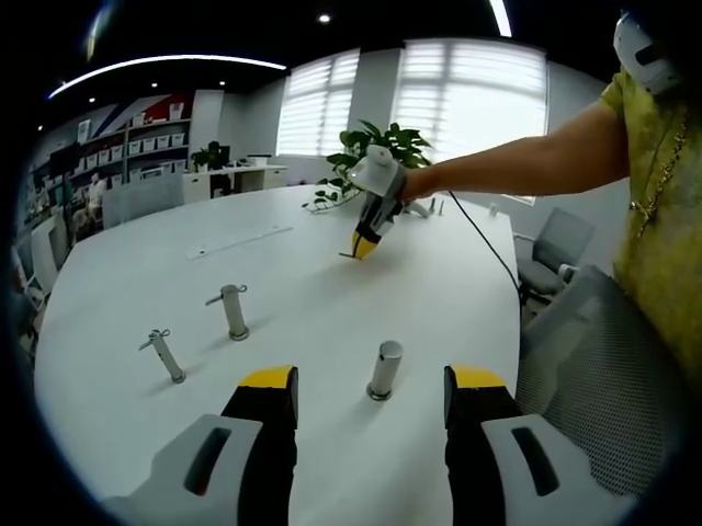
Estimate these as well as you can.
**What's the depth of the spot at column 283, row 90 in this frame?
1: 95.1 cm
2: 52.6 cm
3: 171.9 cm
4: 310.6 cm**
4: 310.6 cm

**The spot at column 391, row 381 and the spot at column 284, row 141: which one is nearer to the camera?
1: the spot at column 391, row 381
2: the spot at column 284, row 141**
1: the spot at column 391, row 381

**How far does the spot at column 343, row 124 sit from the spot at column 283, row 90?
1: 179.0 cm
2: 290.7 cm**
1: 179.0 cm

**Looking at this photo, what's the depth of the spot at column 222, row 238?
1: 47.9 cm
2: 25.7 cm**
1: 47.9 cm

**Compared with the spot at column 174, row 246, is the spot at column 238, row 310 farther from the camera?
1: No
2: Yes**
1: No

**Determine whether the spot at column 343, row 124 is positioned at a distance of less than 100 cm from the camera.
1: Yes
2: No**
2: No

